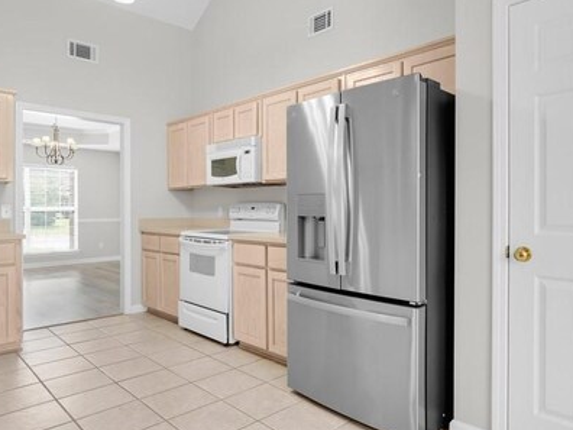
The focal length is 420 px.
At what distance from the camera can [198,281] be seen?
4.13m

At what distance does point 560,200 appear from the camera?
187cm

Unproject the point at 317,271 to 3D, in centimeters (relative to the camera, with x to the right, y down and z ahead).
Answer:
(20, 35, 261)

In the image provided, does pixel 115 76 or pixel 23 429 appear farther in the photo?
pixel 115 76

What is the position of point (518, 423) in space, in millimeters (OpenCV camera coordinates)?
(1146, 1026, 2022)

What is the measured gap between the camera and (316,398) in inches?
104

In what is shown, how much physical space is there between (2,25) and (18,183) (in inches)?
61.9

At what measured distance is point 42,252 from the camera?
29.9ft

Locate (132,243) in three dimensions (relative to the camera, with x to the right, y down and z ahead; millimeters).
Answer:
(-1858, 349, 5152)

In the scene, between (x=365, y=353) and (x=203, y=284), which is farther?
(x=203, y=284)

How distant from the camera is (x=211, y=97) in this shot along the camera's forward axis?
5.30m

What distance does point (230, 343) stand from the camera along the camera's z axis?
3837 millimetres

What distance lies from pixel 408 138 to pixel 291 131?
89 centimetres

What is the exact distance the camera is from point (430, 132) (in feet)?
7.30

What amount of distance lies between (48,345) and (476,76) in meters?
4.15

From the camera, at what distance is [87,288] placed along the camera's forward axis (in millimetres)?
6646

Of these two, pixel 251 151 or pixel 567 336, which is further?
pixel 251 151

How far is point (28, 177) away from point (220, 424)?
859 centimetres

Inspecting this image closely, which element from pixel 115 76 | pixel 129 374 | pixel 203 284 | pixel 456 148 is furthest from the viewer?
pixel 115 76

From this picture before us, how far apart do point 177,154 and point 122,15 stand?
174cm

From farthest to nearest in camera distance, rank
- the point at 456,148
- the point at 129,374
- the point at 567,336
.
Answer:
1. the point at 129,374
2. the point at 456,148
3. the point at 567,336

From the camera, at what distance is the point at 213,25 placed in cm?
527

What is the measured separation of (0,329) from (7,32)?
9.48 feet
